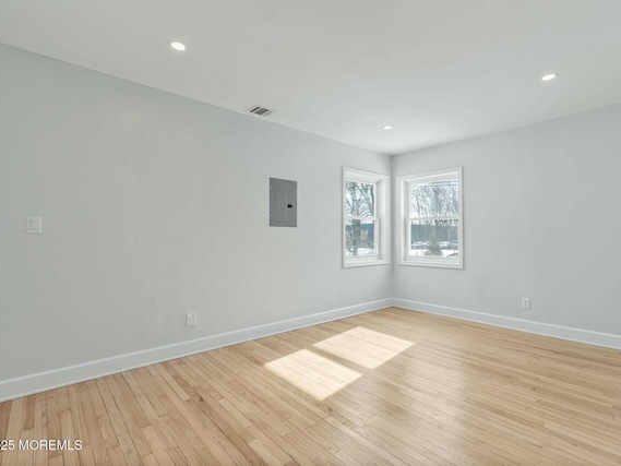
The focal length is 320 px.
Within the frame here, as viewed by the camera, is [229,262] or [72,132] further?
[229,262]

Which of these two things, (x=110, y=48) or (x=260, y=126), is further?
(x=260, y=126)

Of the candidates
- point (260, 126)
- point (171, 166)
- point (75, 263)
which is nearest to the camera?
point (75, 263)

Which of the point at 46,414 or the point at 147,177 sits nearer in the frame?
the point at 46,414

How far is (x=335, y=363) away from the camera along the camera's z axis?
117 inches

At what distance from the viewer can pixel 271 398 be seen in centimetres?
234

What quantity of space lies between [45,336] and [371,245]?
415cm

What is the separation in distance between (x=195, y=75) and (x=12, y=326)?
2412mm

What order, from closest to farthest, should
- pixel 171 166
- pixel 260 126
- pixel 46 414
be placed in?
pixel 46 414 < pixel 171 166 < pixel 260 126

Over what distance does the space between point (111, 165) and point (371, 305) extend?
12.7ft

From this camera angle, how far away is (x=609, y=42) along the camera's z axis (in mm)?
2204

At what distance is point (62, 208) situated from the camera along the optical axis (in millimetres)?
2671

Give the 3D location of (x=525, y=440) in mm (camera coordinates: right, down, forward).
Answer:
(1230, 1184, 1779)

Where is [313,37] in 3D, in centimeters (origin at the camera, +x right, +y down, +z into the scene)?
(3, -138, 226)

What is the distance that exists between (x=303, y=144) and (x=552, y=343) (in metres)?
3.75

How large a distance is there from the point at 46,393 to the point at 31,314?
603 mm

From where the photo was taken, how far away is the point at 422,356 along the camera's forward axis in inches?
122

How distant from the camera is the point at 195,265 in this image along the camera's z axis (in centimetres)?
334

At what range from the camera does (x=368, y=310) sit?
501cm

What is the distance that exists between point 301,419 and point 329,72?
105 inches

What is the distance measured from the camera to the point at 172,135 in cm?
321

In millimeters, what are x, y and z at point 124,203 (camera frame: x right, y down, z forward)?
(-1655, -264, 2949)

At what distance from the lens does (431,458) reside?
1.65 metres
